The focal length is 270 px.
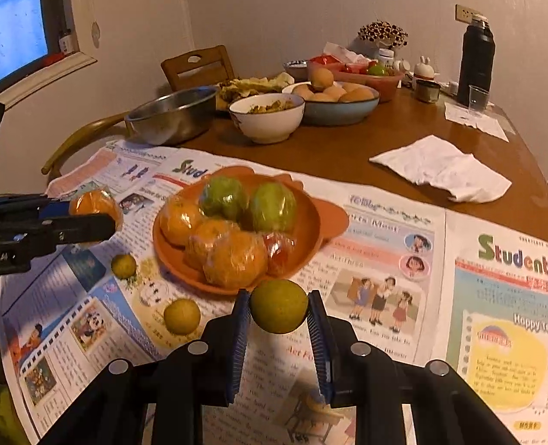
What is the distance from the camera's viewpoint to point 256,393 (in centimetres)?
13.4

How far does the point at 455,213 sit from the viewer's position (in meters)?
0.233

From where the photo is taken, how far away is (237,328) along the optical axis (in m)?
0.090

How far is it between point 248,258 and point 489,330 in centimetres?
18.7

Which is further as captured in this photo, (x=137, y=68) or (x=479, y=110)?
(x=137, y=68)

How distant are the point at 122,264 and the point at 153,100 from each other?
42.2cm

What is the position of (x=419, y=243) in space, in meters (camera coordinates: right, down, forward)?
(0.130, 0.018, 0.210)

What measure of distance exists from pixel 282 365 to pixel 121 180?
361 mm

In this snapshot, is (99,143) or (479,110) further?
(99,143)

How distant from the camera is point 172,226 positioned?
0.208m

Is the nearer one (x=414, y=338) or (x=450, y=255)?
(x=414, y=338)

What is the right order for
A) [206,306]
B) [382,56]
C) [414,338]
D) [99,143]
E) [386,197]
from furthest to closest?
[99,143], [382,56], [386,197], [206,306], [414,338]

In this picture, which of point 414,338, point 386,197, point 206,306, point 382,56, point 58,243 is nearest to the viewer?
point 58,243

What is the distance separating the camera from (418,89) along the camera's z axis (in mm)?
548

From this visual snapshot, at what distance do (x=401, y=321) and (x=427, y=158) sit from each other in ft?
0.864

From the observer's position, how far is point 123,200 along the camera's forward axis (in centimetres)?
30.8

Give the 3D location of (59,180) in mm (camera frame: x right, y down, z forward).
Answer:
(-439, -90, 405)

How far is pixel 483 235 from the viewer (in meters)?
0.201

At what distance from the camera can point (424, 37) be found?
2.401 feet

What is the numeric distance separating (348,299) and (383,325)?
32 millimetres

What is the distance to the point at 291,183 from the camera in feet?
0.820

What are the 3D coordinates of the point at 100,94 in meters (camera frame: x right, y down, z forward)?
(-0.751, -0.563, 0.869)

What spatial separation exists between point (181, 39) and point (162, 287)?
144.4cm
